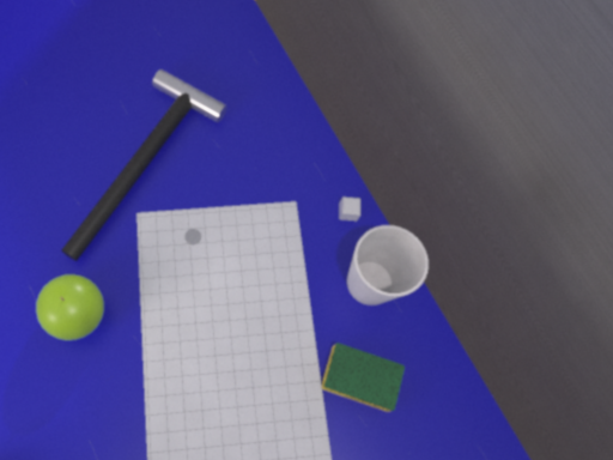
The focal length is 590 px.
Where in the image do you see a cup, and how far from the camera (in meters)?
[387, 265], 0.788 meters

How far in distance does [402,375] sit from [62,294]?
41.8 cm

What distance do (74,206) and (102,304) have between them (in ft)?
0.530

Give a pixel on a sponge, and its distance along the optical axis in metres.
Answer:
(363,377), 0.716 metres

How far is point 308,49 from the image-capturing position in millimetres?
1432

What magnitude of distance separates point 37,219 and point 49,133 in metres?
0.132

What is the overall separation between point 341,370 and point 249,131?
361 mm

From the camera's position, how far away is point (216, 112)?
821mm

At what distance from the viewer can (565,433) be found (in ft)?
3.678

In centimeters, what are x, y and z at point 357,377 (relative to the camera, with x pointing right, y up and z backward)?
(6.1, -17.9, -71.4)

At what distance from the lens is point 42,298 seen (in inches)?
25.67

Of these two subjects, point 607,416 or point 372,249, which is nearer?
point 372,249

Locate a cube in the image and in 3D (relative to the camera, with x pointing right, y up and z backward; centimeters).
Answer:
[350,209], at (5.7, 2.8, -79.8)

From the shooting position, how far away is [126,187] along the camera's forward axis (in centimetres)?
76.4

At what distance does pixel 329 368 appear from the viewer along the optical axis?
0.714 metres

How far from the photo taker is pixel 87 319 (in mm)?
659

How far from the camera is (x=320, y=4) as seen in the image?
1.288 m

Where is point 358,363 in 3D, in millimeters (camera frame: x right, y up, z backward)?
(63, -163, -721)

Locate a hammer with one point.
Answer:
(144,156)
